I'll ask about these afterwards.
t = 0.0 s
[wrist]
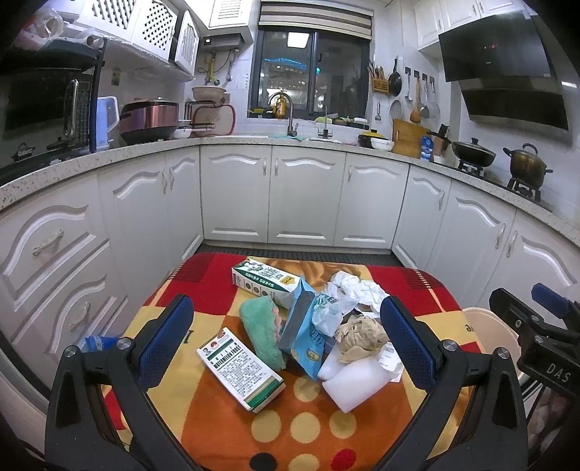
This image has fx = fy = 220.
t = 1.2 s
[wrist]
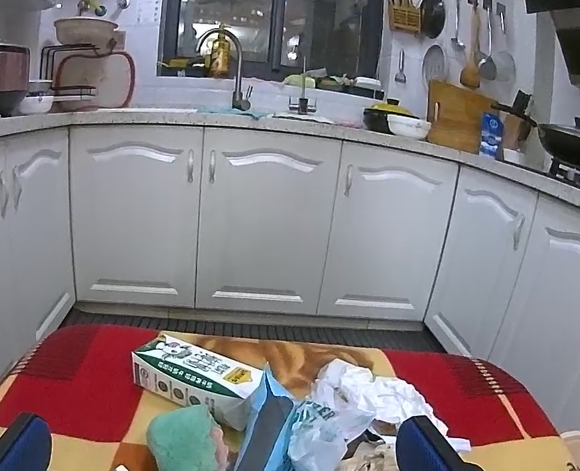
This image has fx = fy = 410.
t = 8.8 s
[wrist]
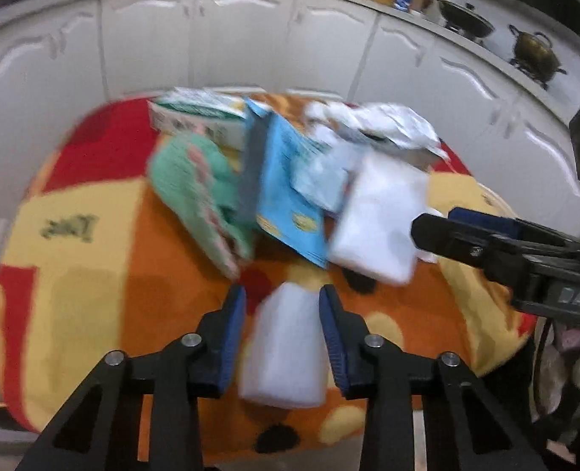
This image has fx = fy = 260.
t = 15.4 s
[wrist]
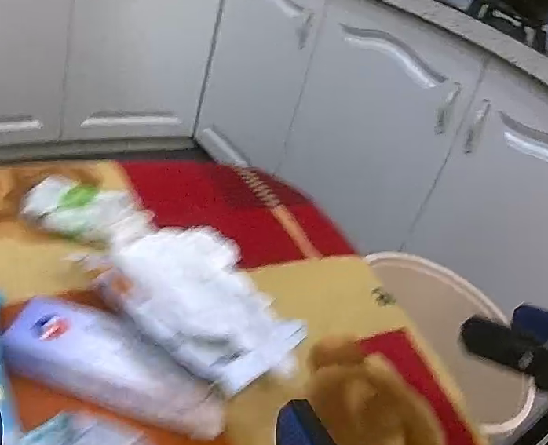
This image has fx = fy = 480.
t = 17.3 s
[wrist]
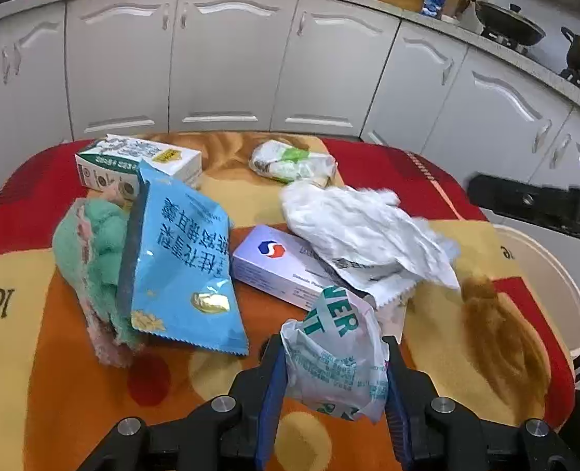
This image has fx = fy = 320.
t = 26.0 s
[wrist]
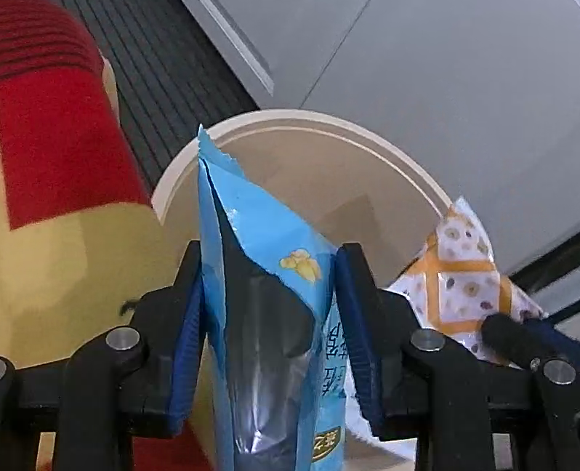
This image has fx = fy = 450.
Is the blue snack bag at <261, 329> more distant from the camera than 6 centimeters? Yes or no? Yes
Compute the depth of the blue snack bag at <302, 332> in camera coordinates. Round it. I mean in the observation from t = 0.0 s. Looks like 22 centimeters.
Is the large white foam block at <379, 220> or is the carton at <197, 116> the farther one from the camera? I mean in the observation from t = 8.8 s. The carton is more distant.
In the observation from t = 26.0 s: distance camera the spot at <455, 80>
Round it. 55 centimeters from the camera.
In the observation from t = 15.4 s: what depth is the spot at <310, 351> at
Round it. I'd estimate 32 centimeters.
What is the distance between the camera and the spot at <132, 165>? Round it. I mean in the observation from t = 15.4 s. The camera is 44 centimeters from the spot at <132, 165>.
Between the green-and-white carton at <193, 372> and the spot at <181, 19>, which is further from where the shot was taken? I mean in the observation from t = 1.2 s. That would be the spot at <181, 19>.
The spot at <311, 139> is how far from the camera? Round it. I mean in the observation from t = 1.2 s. It's 136 centimeters away.
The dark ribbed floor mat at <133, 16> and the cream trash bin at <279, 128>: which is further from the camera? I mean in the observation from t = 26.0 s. The dark ribbed floor mat lies farther out.
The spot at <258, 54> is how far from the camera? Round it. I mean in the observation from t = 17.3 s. Close to 116 centimeters.
